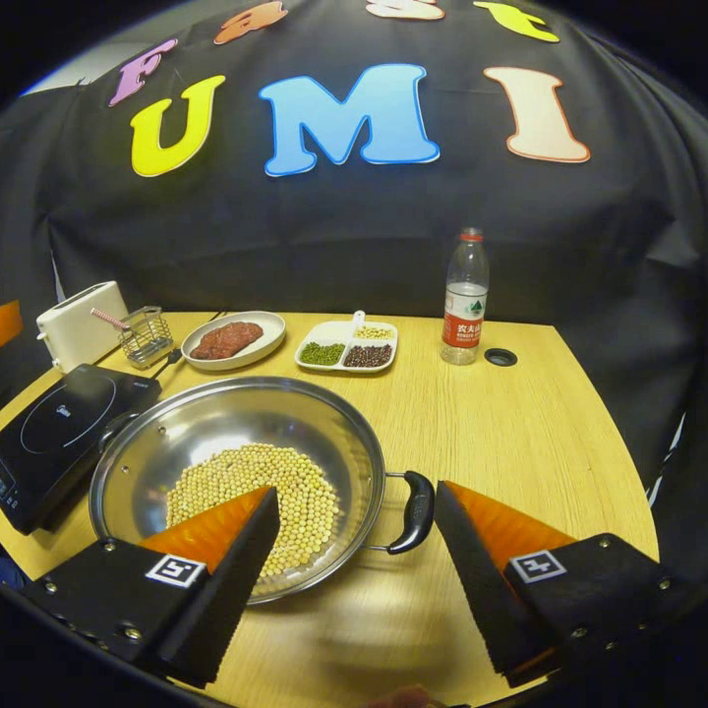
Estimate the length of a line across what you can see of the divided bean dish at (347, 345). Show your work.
Physical size ≈ 16.2 cm
Edge pixels: (305, 338), (397, 344)
Apparent size = sqrt((397 - 305)^2 + (344 - 338)^2) = 92 px
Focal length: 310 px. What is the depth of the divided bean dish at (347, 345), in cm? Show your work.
Depth = focal length * physical size / apparent size = 310 * 16.2 / 92 = 54.6 cm
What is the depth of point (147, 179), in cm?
55.8
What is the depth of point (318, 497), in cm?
26.1
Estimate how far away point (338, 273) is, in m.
0.617
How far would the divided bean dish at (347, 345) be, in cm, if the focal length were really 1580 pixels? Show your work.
Depth = focal length * physical size / apparent size = 1580 * 16.2 / 92 = 278.2 cm
